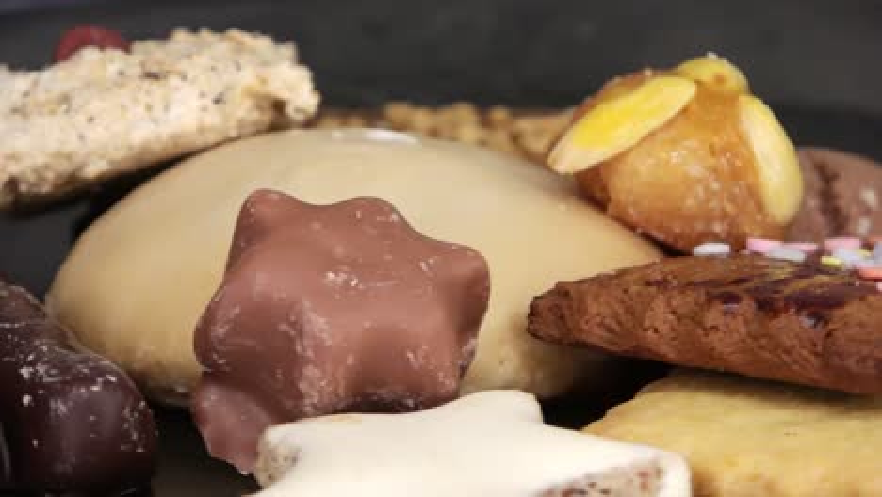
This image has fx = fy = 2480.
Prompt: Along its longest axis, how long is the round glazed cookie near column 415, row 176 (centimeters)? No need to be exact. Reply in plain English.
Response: close to 7 centimeters

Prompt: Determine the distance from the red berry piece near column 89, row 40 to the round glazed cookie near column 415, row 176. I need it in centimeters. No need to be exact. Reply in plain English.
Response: roughly 6 centimeters

